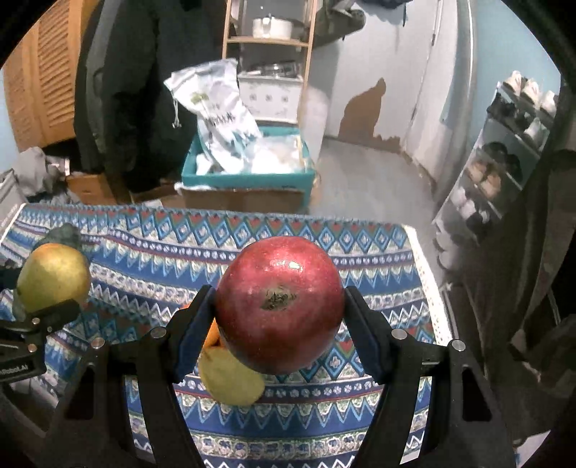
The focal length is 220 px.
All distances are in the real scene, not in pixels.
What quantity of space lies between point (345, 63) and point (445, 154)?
925 mm

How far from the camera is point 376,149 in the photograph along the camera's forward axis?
156.2cm

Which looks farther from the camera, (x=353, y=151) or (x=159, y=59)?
(x=353, y=151)

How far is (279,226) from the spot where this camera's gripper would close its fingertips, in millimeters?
255

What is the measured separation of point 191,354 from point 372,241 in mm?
368

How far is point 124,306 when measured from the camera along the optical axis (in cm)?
26.1

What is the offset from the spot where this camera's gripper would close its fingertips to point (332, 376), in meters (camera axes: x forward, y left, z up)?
(0.111, -0.069, -0.151)

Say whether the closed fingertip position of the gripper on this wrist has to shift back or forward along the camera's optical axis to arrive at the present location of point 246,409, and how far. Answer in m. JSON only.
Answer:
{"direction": "forward", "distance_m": 0.069}

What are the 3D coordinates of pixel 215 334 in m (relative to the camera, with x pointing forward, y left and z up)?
(0.234, 0.073, -0.119)

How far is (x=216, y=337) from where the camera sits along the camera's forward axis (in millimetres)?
235

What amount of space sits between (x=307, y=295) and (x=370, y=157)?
1614 mm

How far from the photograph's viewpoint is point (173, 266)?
325 millimetres

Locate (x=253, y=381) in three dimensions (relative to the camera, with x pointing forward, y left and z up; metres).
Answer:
(0.193, 0.026, -0.154)

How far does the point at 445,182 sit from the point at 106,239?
1.579m

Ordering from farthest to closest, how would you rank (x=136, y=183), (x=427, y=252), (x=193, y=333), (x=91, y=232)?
(x=427, y=252), (x=136, y=183), (x=91, y=232), (x=193, y=333)

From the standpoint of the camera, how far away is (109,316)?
9.44 inches

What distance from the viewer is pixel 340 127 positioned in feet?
4.918

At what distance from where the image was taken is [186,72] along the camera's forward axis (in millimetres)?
420

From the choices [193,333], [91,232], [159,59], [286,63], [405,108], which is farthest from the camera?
[405,108]

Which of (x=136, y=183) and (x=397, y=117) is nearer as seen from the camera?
(x=136, y=183)

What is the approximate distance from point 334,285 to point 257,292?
0.117ft

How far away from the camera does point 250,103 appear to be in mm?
664

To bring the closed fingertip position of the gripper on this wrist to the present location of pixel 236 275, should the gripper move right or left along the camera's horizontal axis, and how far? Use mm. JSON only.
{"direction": "left", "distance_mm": 20}

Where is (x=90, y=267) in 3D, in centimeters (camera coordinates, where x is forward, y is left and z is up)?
(26.8, 31.2, -5.7)

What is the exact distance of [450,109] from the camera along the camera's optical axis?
99.9 centimetres

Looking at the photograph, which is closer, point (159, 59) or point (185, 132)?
point (159, 59)

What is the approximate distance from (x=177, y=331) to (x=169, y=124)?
68.0 centimetres
